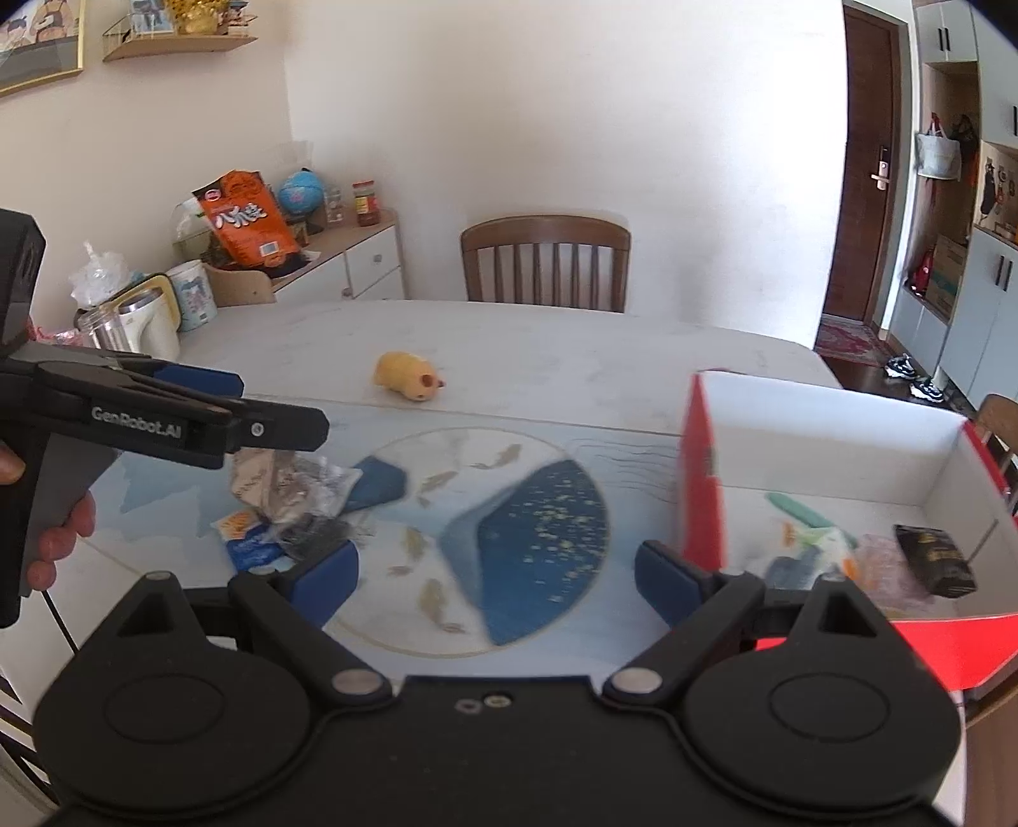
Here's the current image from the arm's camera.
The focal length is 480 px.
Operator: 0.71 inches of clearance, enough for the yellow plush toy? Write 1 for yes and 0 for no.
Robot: 0
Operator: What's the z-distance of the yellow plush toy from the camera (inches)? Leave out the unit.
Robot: 19.7
